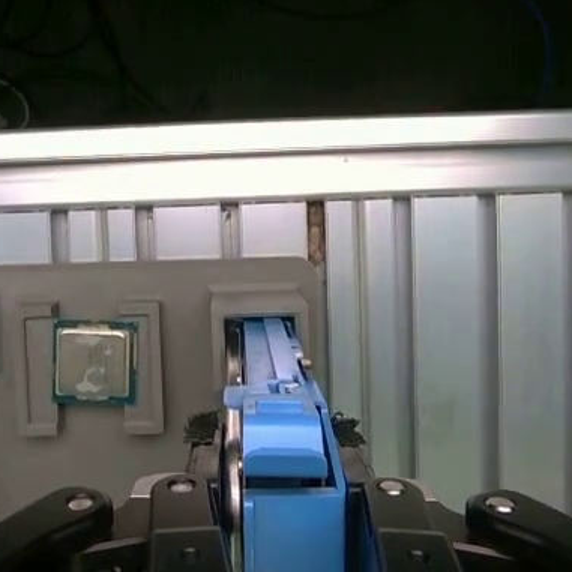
> Teleop here, how wide is the processor chip seen at 95,362 so I can set the jaws in centimeters? Return JSON.
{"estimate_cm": 3.7}
> Nearer to camera: the grey fixture plate seen at 185,281, or the disk seen at 276,448? Return JSON.
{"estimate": "disk"}
